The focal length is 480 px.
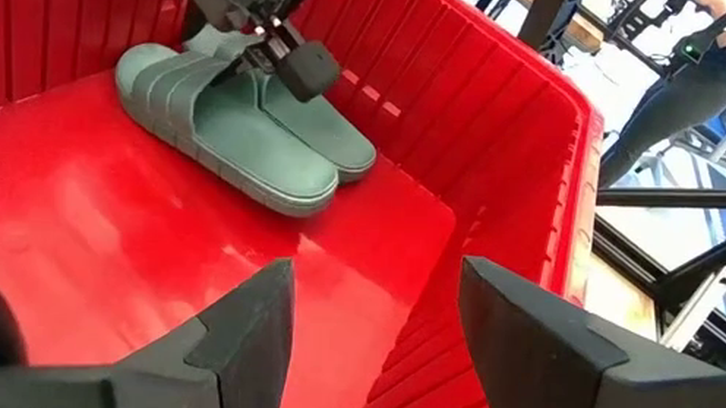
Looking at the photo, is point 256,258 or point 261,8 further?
point 256,258

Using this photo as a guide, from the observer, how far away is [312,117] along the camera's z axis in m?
0.538

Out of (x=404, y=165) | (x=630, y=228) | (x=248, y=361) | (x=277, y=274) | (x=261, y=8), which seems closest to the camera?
(x=248, y=361)

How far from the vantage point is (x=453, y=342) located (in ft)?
1.015

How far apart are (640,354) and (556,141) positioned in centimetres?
43.7

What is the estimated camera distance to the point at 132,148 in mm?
420

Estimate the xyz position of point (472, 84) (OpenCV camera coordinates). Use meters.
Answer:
(0.118, -0.131, 0.521)

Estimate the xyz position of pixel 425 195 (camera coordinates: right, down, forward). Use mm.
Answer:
(76, -11, 594)

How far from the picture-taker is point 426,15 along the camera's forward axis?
0.505m

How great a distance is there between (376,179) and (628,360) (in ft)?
1.666

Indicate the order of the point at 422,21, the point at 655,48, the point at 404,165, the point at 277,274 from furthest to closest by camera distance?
the point at 655,48
the point at 404,165
the point at 422,21
the point at 277,274

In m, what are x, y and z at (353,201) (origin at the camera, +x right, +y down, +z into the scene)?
(-0.012, -0.003, 0.526)

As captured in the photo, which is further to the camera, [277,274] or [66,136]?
[66,136]

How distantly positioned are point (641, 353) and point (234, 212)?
0.403 meters

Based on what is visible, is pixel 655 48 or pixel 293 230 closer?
pixel 293 230

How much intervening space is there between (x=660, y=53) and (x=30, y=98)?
2.531 metres

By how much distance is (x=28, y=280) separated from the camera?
31.0 cm

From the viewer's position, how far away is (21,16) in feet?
1.097

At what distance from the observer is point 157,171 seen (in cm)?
41.9

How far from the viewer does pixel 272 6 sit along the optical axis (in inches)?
13.06

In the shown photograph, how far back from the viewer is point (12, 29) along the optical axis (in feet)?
1.097

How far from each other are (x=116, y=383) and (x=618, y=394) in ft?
0.178

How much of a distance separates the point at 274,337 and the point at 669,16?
267.1 cm
